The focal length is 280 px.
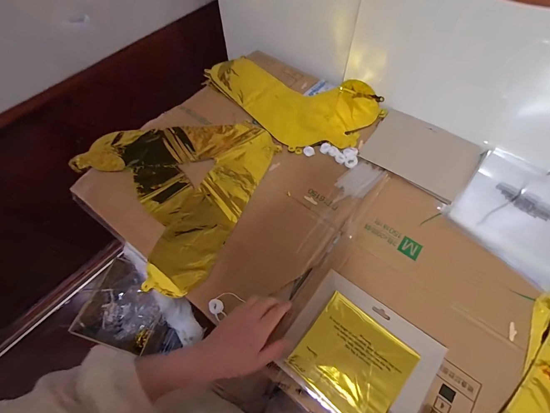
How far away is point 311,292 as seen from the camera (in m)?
0.451

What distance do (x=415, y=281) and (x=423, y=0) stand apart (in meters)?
0.515

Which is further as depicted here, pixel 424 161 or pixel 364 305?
pixel 424 161

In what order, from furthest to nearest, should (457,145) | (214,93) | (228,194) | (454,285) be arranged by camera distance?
1. (214,93)
2. (457,145)
3. (228,194)
4. (454,285)

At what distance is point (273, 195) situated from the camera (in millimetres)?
535

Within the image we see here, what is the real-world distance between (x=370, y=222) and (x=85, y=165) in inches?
23.38

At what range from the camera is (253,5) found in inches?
33.89

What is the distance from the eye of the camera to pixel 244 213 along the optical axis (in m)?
0.521

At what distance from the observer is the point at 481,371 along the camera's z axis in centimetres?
39.6

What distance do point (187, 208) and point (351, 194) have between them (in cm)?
31.1

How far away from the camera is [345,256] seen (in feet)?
1.579

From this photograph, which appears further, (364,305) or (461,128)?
(461,128)

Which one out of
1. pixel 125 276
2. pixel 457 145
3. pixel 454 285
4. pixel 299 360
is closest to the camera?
pixel 299 360

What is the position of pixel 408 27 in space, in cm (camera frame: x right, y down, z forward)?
(26.6, -35.7, 56.3)

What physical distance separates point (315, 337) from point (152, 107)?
100.9 cm

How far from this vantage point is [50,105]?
76.9 centimetres

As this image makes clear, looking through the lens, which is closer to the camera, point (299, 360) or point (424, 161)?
point (299, 360)

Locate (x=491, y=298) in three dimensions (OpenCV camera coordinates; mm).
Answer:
(336, 143, 439)

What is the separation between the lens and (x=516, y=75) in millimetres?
515

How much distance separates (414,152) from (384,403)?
18.12 inches

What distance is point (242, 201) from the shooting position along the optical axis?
53.2cm

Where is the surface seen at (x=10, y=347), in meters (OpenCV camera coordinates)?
(-1.125, 0.597, 1.197)

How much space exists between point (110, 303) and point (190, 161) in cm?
68.4
